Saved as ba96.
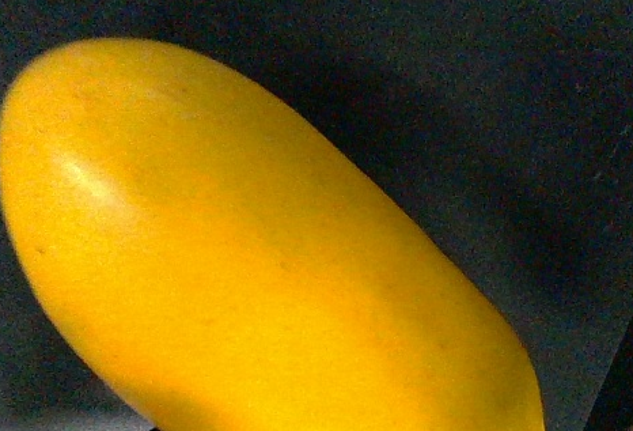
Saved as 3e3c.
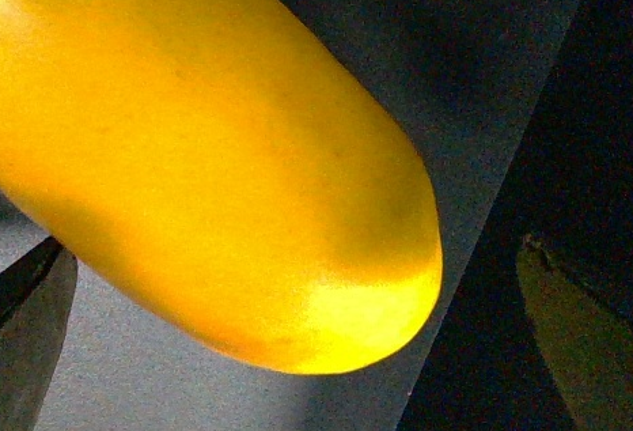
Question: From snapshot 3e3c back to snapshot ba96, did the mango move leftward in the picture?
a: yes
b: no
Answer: b

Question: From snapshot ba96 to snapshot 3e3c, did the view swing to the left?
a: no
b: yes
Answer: a

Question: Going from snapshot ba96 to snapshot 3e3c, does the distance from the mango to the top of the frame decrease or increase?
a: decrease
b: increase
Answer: a

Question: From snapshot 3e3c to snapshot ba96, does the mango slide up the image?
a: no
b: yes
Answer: a

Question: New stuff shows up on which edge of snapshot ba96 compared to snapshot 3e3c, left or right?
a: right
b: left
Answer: b

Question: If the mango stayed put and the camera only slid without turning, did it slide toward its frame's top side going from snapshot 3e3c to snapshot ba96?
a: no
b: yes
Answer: b

